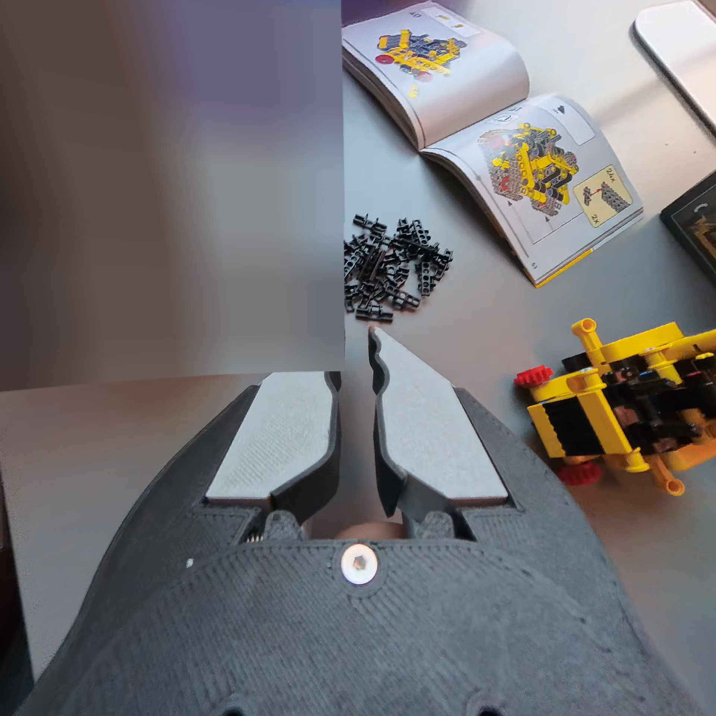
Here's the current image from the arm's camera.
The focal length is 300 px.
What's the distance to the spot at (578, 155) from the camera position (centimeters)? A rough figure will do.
Roughly 19 centimeters.
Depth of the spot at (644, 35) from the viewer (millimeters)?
Roughly 243 millimeters.
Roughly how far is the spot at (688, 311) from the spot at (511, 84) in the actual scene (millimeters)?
Roughly 189 millimeters.
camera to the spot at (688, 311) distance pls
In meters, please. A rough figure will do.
Roughly 0.18 meters.
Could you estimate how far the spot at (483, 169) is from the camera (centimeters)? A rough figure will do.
Roughly 18 centimeters.
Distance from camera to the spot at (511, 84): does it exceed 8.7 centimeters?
Yep.
